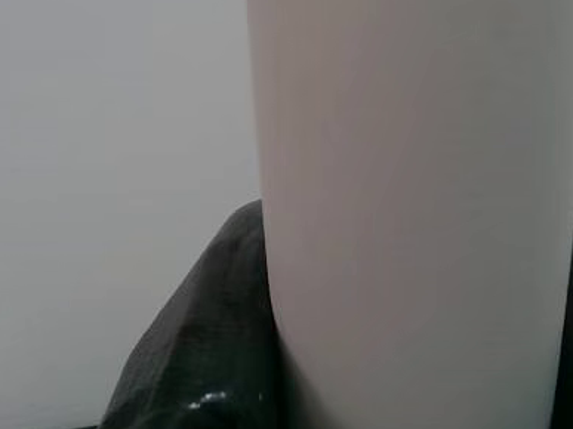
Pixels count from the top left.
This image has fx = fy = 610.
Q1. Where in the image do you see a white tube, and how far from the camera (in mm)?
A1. (416,175), 54 millimetres

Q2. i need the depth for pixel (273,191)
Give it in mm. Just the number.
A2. 63

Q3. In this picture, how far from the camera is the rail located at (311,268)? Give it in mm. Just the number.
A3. No rail visible.

